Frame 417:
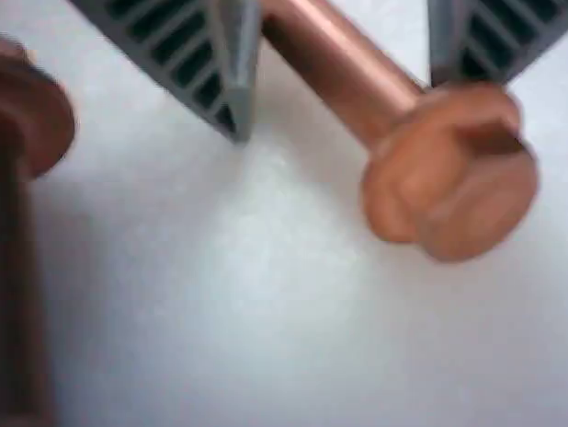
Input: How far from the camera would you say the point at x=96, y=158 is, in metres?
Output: 0.131
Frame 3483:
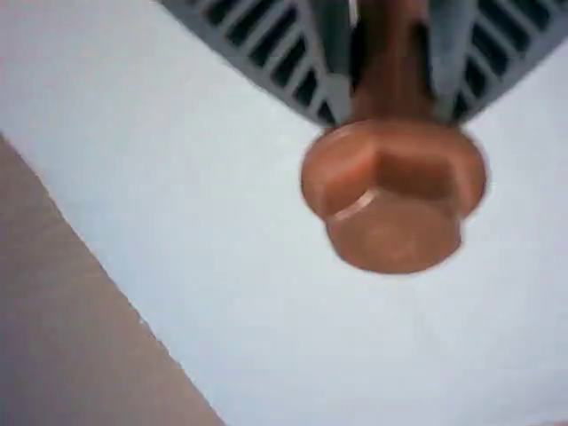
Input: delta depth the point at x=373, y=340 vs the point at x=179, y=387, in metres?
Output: 0.044
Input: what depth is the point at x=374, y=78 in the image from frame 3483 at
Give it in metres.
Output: 0.079
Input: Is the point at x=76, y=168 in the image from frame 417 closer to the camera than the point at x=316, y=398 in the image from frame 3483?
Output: Yes.
